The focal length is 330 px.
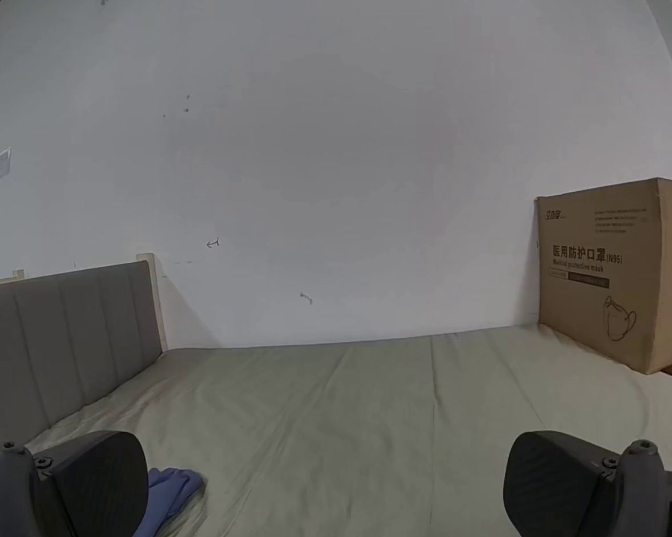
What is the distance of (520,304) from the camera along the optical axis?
1.157 metres

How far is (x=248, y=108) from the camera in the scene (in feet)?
3.594

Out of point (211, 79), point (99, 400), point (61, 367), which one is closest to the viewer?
point (61, 367)

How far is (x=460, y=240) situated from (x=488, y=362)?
478 millimetres

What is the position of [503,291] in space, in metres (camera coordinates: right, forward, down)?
(0.650, 1.152, 0.085)

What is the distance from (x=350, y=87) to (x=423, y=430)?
110.8cm

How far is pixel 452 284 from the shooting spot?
1.149 m

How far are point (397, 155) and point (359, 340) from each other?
2.253ft

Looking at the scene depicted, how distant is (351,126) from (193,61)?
0.720 meters

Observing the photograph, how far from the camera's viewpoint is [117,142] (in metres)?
1.111

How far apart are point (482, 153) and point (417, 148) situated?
256mm

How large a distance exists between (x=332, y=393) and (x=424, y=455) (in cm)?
31.4

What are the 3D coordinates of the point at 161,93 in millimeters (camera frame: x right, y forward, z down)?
(-714, 1091, -729)

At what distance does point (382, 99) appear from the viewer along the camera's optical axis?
1080 millimetres

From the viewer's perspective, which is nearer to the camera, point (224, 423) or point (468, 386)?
point (224, 423)

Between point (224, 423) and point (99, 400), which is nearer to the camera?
point (224, 423)

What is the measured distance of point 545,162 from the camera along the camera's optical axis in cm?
108.5

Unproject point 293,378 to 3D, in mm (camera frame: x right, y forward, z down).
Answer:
(-116, 844, 299)

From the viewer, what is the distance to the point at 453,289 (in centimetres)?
115.1

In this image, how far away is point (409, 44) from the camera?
3.436 ft

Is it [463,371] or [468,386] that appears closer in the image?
[468,386]

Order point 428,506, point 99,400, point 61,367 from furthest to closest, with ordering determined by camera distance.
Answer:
point 99,400
point 61,367
point 428,506

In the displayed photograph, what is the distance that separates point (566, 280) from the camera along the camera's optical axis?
0.965 m
